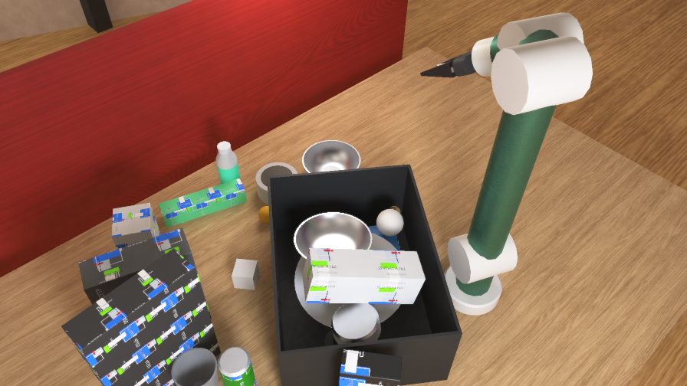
What's the camera's distance to the bowl located at x=332, y=233?
(A) 172 cm (B) 50 cm (C) 75 cm (D) 114 cm
=> D
Is the gap between the camera and the point at x=363, y=204 smaller than 90 cm?
(A) No (B) Yes
=> A
Distance, the bowl located at x=332, y=233 to the point at x=166, y=348?
(A) 38 cm (B) 8 cm (C) 83 cm (D) 18 cm
=> A
From the camera, how far is the box located at x=202, y=202?
(A) 82 cm (B) 128 cm (C) 53 cm
=> B
Distance from the box located at x=202, y=202 to the point at x=479, y=82?
(A) 192 cm (B) 409 cm (C) 90 cm
=> C
Under 50 cm from the camera, the point at x=166, y=348?
(A) Yes (B) No
=> B
Camera-to-point at x=323, y=238 range?
(A) 113 cm (B) 177 cm
=> A
